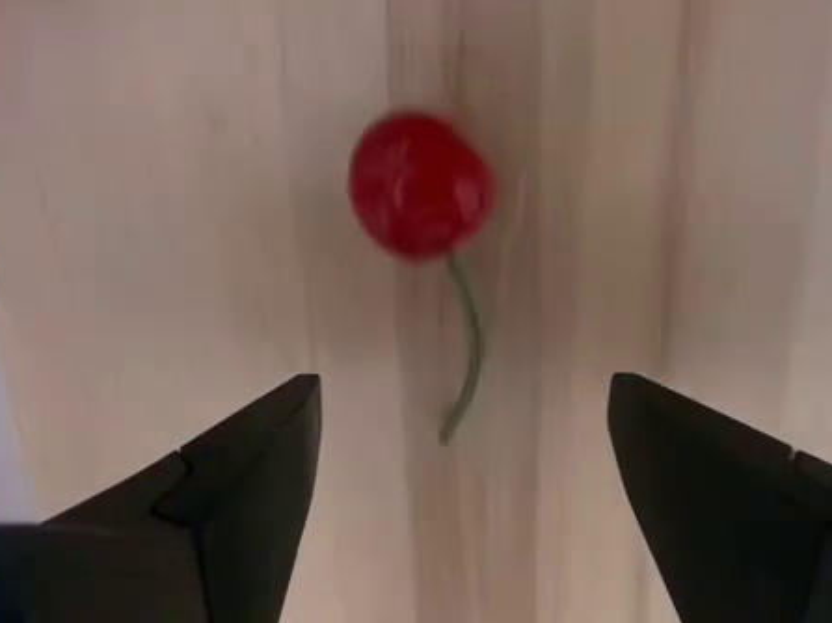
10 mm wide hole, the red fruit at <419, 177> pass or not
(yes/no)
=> no
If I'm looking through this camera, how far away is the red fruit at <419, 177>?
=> 3.8 in
